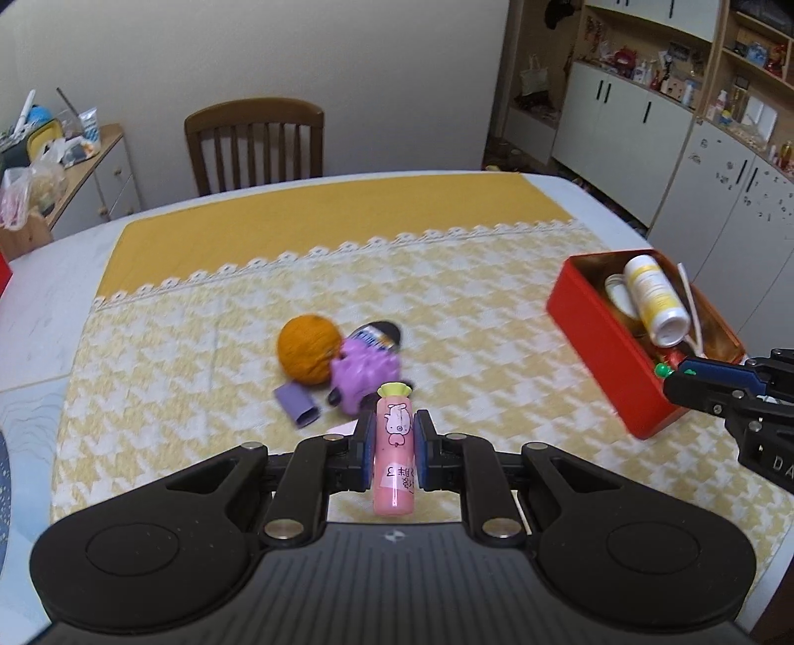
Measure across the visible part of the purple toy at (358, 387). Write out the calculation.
Real size ≈ 5.2 cm
Edge pixels: (349, 415), (373, 346)
Apparent size = √((373 - 349)² + (415 - 346)²) = 73 px
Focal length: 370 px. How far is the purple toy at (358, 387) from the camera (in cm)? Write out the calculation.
Distance = focal length × real size / apparent size = 370 × 5.2 / 73 = 26.4 cm
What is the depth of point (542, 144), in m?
2.43
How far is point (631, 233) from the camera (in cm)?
53.0
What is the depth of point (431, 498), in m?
0.24
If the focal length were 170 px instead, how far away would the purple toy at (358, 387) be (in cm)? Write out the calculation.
Distance = focal length × real size / apparent size = 170 × 5.2 / 73 = 12.1 cm
